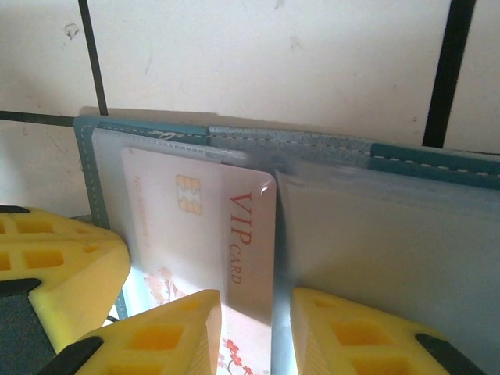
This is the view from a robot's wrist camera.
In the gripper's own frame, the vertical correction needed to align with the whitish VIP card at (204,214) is 2.4 cm up.
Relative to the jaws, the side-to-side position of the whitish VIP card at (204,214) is 1.6 cm left.
